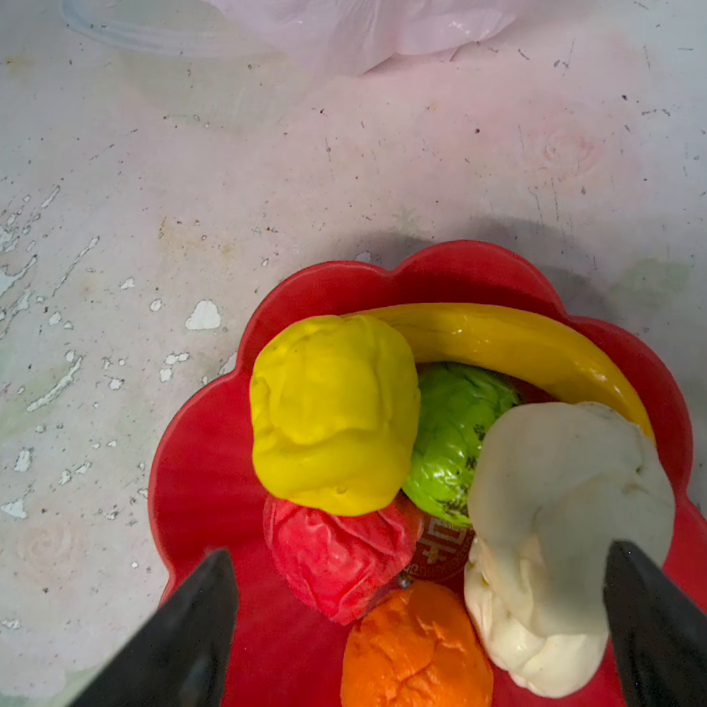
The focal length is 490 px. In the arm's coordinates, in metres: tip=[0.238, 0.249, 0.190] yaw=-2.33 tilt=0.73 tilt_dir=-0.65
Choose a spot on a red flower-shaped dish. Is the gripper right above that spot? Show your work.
Red flower-shaped dish: at (204, 476)
Spot straight below the gripper: (438, 496)
Gap right in the picture: about -0.117 m
Gap up in the picture: about 0.005 m
Picture right, in the arm's axes = (cos(yaw), sin(yaw)) = (cos(-2.33), sin(-2.33)) = (-0.688, -0.725)
Picture up, in the arm's axes = (-sin(yaw), cos(yaw)) = (0.725, -0.688)
Move = gap right * picture right + gap up * picture up = -0.117 * (-0.688, -0.725) + 0.005 * (0.725, -0.688) = (0.084, 0.081) m
New position = tip + move = (0.238, 0.249) + (0.084, 0.081) = (0.322, 0.330) m
Length of the move = sqrt(0.084^2 + 0.081^2) = 0.117 m
Lined up (within 0.02 m)? 0.117 >= 0.02, so no
